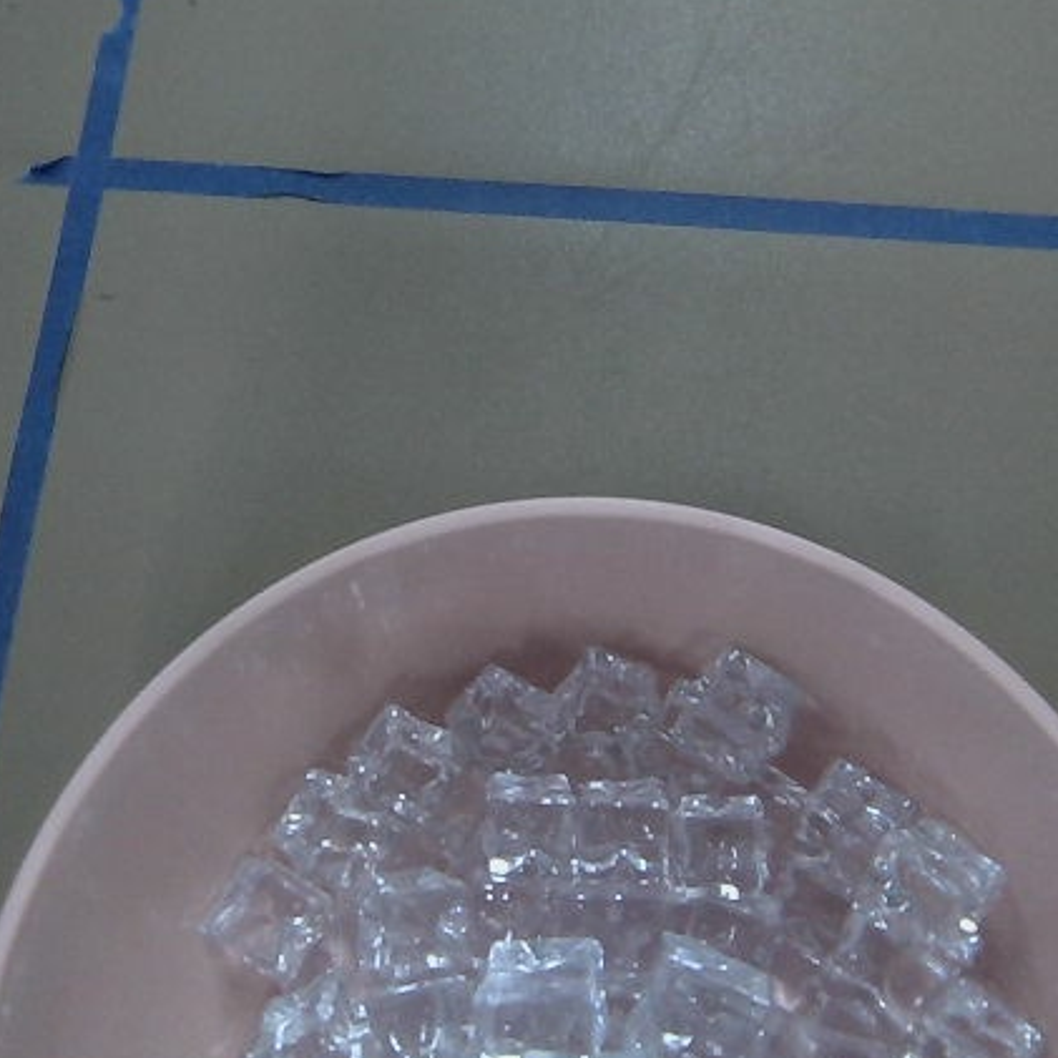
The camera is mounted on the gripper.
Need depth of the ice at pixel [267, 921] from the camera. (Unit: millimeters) around 248 mm
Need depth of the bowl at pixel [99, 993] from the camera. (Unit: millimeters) around 219 mm
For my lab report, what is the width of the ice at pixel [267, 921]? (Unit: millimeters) around 22 mm
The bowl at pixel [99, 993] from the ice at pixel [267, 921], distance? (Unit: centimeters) around 3.9 cm
